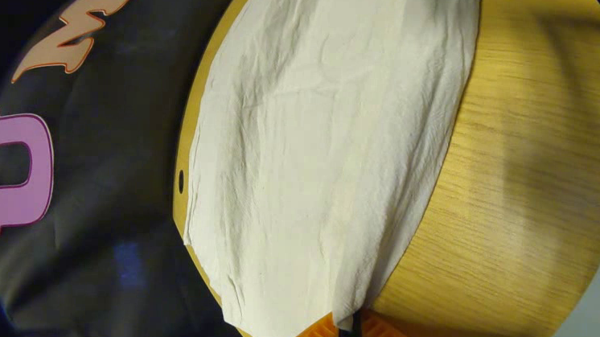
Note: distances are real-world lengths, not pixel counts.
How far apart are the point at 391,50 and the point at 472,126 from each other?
0.063m

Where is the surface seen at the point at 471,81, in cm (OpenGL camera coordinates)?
(6.6, 4.4, -8.3)

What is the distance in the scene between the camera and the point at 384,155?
0.105m

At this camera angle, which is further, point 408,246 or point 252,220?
point 252,220

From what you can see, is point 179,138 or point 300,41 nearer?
point 300,41

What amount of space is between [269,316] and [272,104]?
0.652 feet

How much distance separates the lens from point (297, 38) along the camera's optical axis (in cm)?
18.7

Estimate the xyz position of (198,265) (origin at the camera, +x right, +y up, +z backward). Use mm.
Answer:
(-190, -182, -404)

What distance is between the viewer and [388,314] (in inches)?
4.15

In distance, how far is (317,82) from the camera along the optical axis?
160 millimetres

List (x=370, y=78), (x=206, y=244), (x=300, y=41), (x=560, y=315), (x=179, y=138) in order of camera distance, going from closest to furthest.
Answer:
(x=560, y=315) < (x=370, y=78) < (x=300, y=41) < (x=206, y=244) < (x=179, y=138)

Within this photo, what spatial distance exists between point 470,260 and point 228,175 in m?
0.194

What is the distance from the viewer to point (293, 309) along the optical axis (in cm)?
16.1

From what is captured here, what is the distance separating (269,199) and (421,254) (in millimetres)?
119

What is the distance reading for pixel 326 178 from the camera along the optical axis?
14.3 centimetres

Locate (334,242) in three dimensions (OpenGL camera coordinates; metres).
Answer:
(0.018, -0.045, -0.133)

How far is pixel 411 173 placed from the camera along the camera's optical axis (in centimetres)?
9.9

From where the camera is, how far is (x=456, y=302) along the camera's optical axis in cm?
7.9

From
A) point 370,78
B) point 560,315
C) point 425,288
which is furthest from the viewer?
point 370,78

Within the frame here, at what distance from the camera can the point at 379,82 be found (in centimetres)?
11.9

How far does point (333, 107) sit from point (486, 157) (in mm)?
91

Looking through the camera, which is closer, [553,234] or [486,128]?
[553,234]

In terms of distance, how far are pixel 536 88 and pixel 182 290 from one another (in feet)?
2.361
